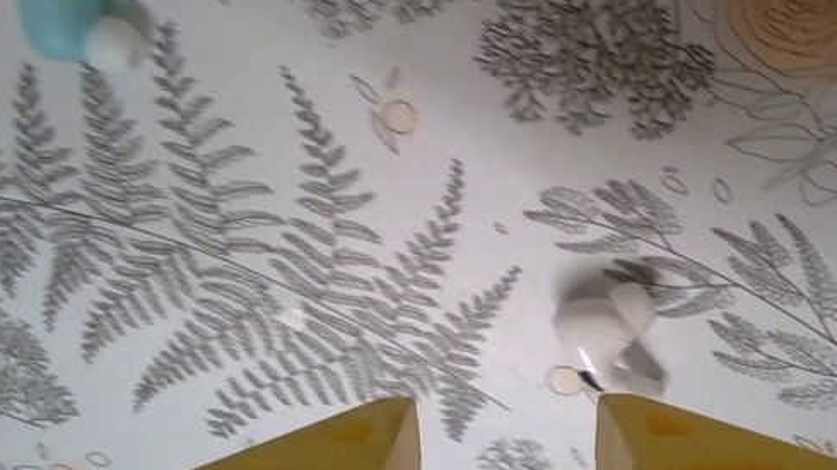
Prompt: If the teal earbud seen at (57, 7) were slid left in the camera's view with the gripper held still, would the two get closer?
Response: No

Prompt: If a curtain were drawn across the photo starting from the left edge, would the teal earbud seen at (57, 7) be hidden before the centre is?
Response: Yes

